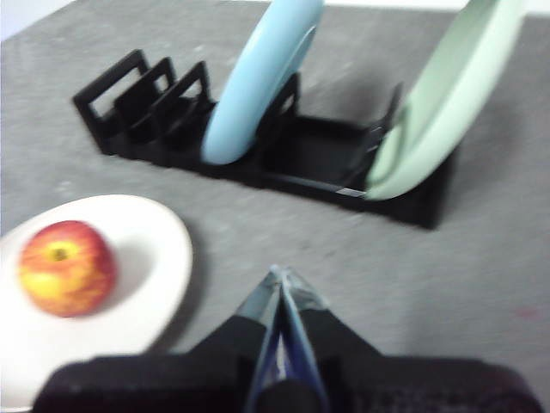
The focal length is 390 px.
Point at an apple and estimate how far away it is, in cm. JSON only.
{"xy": [65, 267], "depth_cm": 28.7}
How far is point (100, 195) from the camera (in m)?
0.389
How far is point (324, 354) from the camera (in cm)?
7.9
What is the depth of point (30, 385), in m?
0.287
